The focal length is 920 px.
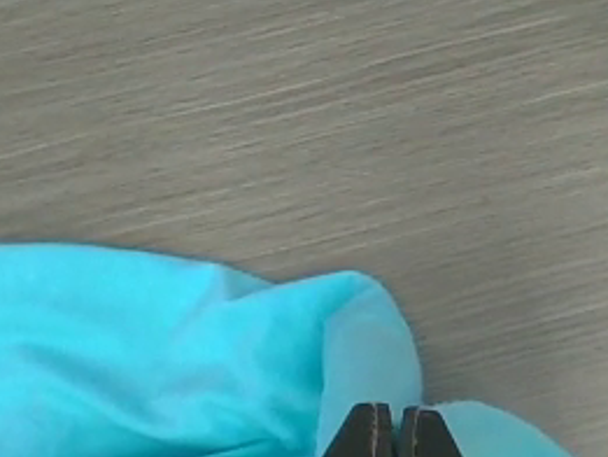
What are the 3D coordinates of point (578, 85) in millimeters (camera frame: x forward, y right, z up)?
(376, 114, 59)

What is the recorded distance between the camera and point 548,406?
13.72 inches

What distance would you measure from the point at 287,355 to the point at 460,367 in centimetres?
6.8

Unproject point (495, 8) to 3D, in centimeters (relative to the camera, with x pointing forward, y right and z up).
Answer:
(38.8, 8.1, 9.2)

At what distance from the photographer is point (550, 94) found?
0.377m

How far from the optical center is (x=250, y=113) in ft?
1.282

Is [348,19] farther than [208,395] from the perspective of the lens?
Yes

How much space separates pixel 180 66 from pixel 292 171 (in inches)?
2.60

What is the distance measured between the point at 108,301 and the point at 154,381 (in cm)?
3.7

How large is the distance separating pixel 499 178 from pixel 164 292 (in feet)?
0.470

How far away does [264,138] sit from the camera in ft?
1.272

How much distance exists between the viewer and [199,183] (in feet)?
1.269

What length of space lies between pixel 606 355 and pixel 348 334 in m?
0.104

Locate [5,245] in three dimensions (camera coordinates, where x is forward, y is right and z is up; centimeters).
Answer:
(38.8, -12.0, -0.8)

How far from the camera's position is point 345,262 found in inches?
14.64

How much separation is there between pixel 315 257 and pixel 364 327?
0.039m

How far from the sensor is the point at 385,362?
34.2 centimetres

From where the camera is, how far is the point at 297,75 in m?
0.392

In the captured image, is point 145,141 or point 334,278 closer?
point 334,278

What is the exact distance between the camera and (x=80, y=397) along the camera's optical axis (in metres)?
0.368
